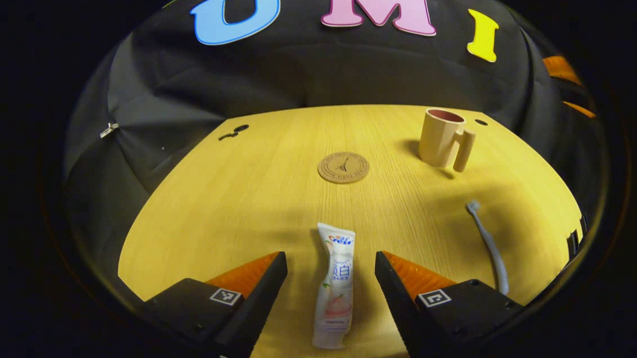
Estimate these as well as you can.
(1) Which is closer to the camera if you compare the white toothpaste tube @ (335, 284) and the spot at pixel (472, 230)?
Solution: white toothpaste tube @ (335, 284)
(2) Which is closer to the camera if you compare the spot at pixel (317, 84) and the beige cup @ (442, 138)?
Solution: beige cup @ (442, 138)
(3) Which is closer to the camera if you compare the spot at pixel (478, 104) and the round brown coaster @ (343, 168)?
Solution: round brown coaster @ (343, 168)
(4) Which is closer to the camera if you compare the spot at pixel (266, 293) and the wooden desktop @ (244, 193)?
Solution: spot at pixel (266, 293)
